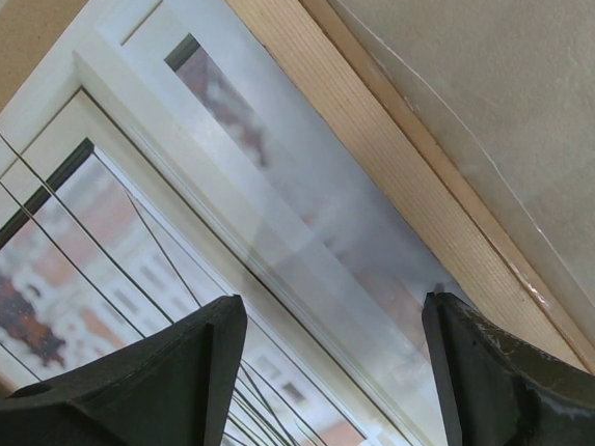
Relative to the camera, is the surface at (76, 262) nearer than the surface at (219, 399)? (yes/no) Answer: No.
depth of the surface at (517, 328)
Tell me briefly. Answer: Maybe 13.2cm.
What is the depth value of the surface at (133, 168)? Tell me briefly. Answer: Roughly 16.1cm from the viewpoint.
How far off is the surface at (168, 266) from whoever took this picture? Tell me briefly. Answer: Somewhere near 17.0cm.
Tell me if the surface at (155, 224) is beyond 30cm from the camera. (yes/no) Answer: No.
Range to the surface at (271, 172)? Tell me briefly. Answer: 14.8cm.
